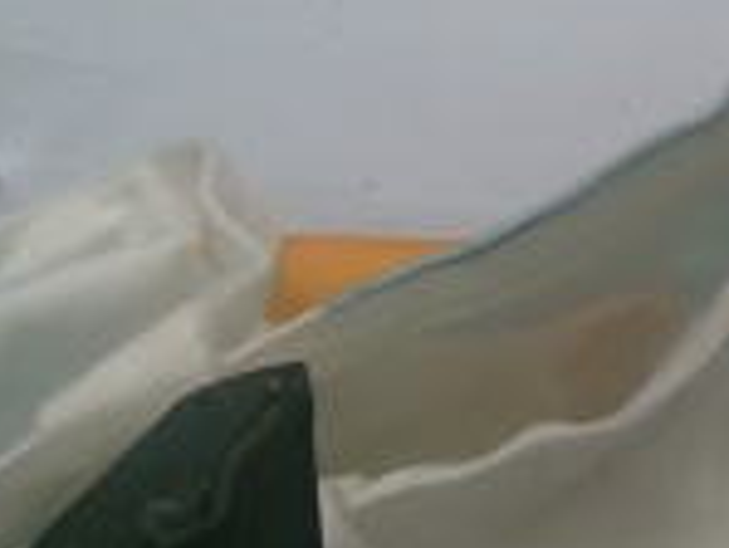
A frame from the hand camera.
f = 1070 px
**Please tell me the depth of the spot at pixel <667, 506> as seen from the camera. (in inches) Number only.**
6

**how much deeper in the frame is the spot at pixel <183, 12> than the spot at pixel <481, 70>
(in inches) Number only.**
3

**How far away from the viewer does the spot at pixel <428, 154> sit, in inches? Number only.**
13

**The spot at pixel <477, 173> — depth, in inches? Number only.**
13

